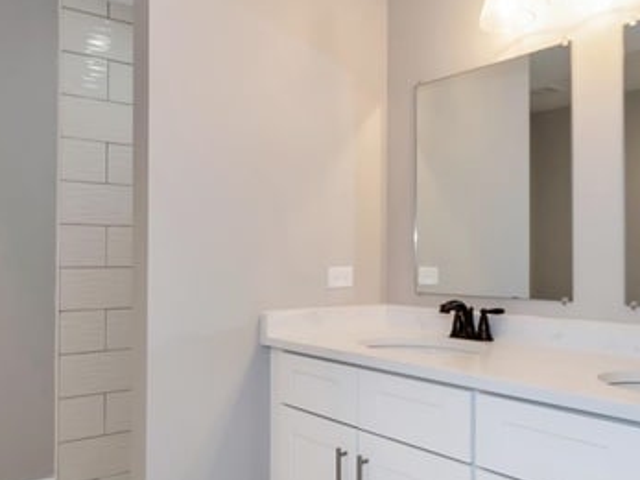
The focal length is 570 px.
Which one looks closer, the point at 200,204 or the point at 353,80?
the point at 200,204

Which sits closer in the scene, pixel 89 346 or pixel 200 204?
pixel 200 204

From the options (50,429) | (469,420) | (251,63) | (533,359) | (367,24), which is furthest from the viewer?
(50,429)

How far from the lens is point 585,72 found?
5.68 feet

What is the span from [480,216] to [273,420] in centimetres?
102

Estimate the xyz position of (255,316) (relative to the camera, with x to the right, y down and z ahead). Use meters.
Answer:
(-0.23, 0.27, 1.98)

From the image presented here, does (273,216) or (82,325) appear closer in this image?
(273,216)

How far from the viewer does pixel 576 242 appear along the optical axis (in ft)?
5.72

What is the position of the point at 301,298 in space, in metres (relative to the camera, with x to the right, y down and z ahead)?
(-0.07, 0.21, 2.10)

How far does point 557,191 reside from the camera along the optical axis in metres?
1.80

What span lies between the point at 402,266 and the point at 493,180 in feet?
1.69

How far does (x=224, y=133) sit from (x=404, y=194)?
80 cm

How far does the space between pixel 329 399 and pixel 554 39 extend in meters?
1.33

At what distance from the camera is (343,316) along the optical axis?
2197 millimetres

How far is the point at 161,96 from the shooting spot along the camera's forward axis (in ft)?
5.82

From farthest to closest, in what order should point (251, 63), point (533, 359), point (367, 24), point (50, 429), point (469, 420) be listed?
point (50, 429), point (367, 24), point (251, 63), point (533, 359), point (469, 420)

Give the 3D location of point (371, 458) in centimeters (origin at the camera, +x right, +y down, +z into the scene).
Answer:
(14, 60, 157)

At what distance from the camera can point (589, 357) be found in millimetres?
1638

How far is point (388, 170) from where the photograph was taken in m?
2.37

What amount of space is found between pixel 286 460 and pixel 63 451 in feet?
4.99

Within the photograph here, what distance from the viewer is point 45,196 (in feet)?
9.25

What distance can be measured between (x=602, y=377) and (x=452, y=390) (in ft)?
1.15

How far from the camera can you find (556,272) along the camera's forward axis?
1.80 metres
